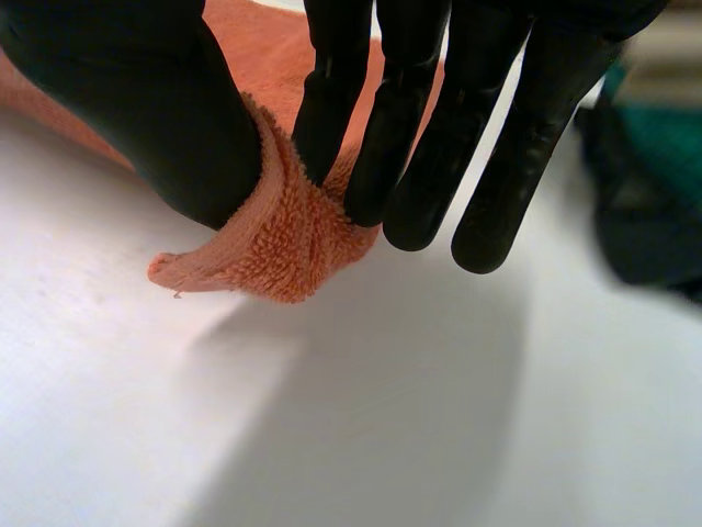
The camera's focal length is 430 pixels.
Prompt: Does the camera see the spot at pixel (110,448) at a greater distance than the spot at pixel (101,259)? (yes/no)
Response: No.

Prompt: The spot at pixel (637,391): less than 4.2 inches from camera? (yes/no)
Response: No.

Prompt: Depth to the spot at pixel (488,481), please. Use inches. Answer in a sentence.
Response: Judging by eye, the spot at pixel (488,481) is 4.8 inches from the camera.

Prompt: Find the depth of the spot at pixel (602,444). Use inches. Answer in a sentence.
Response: In this image, the depth of the spot at pixel (602,444) is roughly 5.4 inches.

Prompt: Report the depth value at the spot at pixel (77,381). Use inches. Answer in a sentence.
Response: The camera is separated from the spot at pixel (77,381) by 4.8 inches.

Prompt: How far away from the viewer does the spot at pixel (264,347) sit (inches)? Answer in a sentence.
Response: Seen from the camera, the spot at pixel (264,347) lies at a depth of 5.5 inches.

